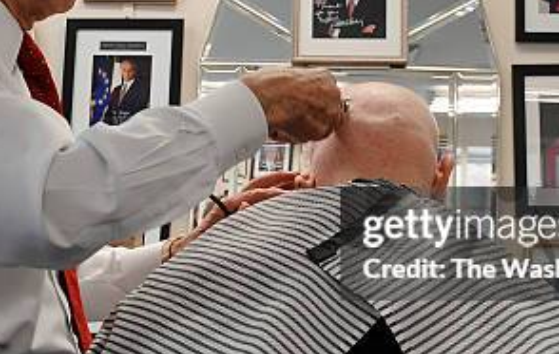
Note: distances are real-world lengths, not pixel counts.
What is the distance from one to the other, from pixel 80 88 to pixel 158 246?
1.84 meters

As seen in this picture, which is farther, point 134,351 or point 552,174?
point 552,174

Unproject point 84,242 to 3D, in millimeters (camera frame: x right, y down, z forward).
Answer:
(-195, 66, 1046)

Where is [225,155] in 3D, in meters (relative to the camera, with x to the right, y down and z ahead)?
(-0.06, -0.02, 1.16)

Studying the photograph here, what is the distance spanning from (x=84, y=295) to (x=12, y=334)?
563 millimetres

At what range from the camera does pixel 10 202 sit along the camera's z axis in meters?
1.01

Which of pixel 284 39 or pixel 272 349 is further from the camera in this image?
pixel 284 39

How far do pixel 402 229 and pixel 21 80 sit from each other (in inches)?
21.2

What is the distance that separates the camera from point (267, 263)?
127cm

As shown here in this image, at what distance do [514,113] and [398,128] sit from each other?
6.23 feet

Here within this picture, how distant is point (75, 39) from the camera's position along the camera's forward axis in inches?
138

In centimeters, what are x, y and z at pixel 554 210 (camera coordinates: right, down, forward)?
(86, 10, 333)

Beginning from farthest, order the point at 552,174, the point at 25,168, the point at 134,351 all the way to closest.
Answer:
the point at 552,174 → the point at 134,351 → the point at 25,168

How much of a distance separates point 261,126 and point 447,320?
1.01 feet

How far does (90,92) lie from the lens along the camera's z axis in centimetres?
347

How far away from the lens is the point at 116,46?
3.49 metres

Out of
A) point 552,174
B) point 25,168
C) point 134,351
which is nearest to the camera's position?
point 25,168

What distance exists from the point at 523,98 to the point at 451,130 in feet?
0.87

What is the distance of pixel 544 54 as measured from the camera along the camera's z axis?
3.40m

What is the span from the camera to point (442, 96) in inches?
131

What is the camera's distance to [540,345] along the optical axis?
1.20 m

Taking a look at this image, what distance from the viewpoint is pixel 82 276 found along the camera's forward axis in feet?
5.66

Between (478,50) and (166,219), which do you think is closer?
(166,219)
